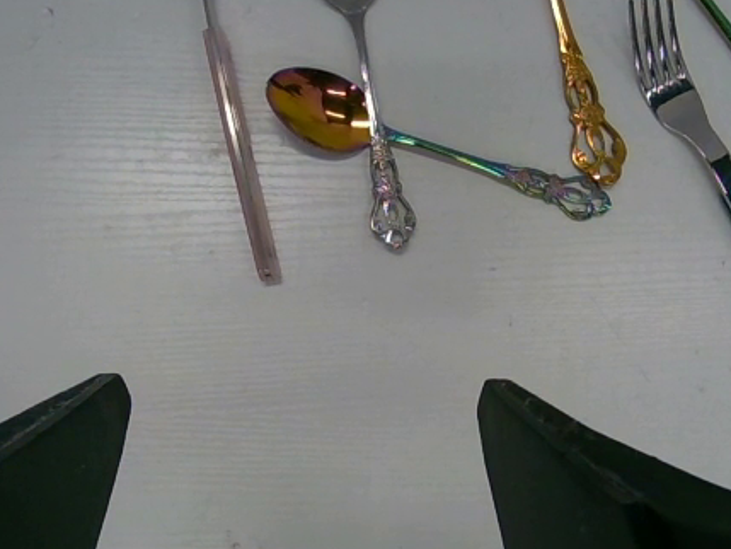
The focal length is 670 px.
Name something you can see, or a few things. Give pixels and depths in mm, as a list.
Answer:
- gold-bowled spoon [321, 109]: 294 mm

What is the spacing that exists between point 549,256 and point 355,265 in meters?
0.089

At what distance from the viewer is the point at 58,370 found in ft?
0.939

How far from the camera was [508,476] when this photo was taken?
0.129 metres

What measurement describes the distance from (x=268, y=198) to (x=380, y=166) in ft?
0.174

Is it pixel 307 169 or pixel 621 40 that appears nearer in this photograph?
pixel 307 169

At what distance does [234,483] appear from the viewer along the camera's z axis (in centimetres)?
28.8

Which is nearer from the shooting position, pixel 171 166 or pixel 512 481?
pixel 512 481

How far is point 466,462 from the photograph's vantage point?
298 millimetres

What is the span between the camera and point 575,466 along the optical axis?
96 mm

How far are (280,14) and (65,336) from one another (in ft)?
0.579

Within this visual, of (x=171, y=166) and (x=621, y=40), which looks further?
(x=621, y=40)

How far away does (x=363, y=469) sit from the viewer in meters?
0.294

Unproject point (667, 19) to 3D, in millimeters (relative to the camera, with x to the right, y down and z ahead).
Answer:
(142, -120, 329)

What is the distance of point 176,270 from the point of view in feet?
0.970

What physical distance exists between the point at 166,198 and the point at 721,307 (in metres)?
0.261

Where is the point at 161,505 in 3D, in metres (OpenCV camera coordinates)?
(-0.091, 0.102, 0.284)

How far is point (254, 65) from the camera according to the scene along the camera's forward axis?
1.013 ft
